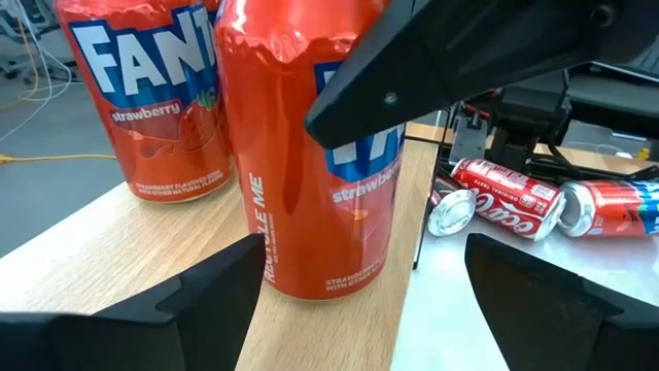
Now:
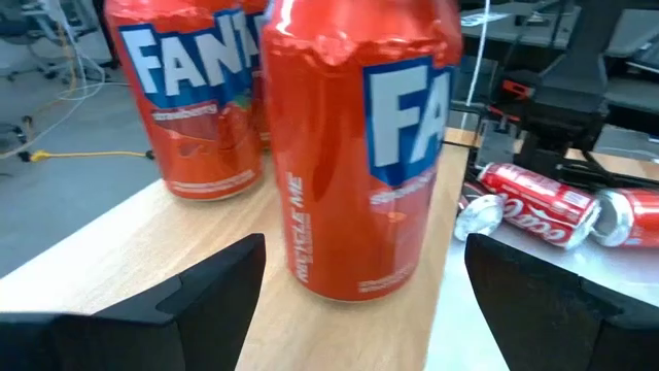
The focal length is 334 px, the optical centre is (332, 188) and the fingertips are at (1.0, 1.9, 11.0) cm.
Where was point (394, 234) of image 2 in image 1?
[359, 231]
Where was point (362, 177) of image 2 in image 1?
[323, 176]
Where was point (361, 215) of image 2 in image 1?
[325, 214]
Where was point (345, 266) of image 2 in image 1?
[311, 265]
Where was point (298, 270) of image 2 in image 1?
[265, 270]
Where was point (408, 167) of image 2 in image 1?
[368, 164]
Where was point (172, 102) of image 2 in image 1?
[132, 102]
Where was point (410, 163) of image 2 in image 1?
[369, 160]
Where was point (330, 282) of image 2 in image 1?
[296, 282]
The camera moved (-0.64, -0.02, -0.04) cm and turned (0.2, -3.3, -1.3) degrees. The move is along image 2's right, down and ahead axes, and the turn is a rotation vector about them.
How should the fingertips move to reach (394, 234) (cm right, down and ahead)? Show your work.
Same point in image 1: (359, 231)
Lens distortion: small
Corrected for the turn = (359, 231) rotated by (-0.2, 3.3, 1.3) degrees = (377, 233)
Disparity in x = 377 - 394 = -17 px
Pixels from centre = 377 - 332 = 45 px
Depth = (focal length × move right - pixels from centre × move ahead) / disparity = (334 × (-0.64) - 45 × (-0.04)) / (-17) = (-213.76 - (-1.8)) / (-17) = -211.96 / (-17) = 12.5 cm
Right of the camera = (x - centre x) × depth / focal length = (394 - 332) × 12.5 / 334 = 2.3 cm
Down from the camera = (y - centre y) × depth / focal length = (234 - 188) × 12.5 / 334 = 1.7 cm
Offset = (right, down, depth) - fingertips = (2.3, 1.7, 12.5) - (1.0, 1.9, 11.0) = (1.3, -0.2, 1.5) cm
Between the fingers? no
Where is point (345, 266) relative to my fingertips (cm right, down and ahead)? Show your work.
Same point in image 1: (311, 265)
Lens distortion: small
Corrected for the turn = (311, 265) rotated by (-0.2, 3.3, 1.3) degrees = (329, 266)
Disparity in x = 329 - 345 = -16 px
Pixels from centre = 329 - 332 = -3 px
Depth = (focal length × move right - pixels from centre × move ahead) / disparity = (334 × (-0.64) - (-3) × (-0.04)) / (-16) = (-213.76 - 0.12) / (-16) = -213.88 / (-16) = 13.4 cm
Right of the camera = (x - centre x) × depth / focal length = (345 - 332) × 13.4 / 334 = 0.5 cm
Down from the camera = (y - centre y) × depth / focal length = (266 - 188) × 13.4 / 334 = 3.1 cm
Offset = (right, down, depth) - fingertips = (0.5, 3.1, 13.4) - (1.0, 1.9, 11.0) = (-0.5, 1.2, 2.4) cm
Between the fingers? no
